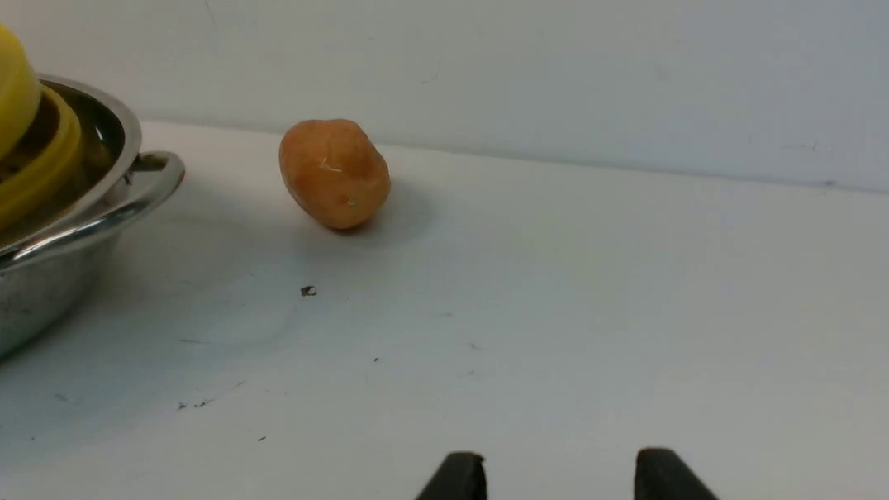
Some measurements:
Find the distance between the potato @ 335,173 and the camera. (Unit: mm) approx. 434mm
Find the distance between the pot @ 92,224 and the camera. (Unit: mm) approx. 315mm
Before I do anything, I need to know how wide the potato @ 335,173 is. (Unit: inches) approx. 2.3in
